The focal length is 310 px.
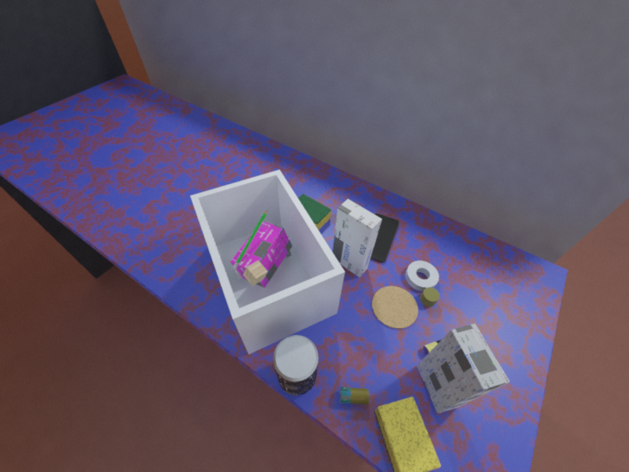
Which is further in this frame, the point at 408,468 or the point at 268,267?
the point at 268,267

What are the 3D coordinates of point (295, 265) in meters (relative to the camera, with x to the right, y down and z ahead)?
(-0.046, 0.071, 0.742)

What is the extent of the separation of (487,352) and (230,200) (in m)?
0.554

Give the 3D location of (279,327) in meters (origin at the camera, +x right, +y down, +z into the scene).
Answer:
(-0.066, 0.173, 0.586)

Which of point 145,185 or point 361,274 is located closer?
point 361,274

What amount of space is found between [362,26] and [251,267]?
653 mm

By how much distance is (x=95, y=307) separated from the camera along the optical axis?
5.185ft

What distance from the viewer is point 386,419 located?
0.513 meters

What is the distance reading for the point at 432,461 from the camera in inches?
18.88

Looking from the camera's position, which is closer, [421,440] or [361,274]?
[421,440]

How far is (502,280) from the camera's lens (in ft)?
2.403

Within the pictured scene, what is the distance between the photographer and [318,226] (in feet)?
2.627

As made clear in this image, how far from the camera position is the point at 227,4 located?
3.096ft

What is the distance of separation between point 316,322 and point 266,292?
131mm

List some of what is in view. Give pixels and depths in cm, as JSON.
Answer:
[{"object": "cube", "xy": [255, 273], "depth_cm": 56.5}, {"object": "sponge", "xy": [406, 436], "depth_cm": 49.9}, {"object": "pencil", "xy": [250, 241], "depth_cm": 62.3}]

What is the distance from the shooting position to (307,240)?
0.638 meters

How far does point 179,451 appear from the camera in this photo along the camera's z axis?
121.4 cm

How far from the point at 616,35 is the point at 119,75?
1.602 metres
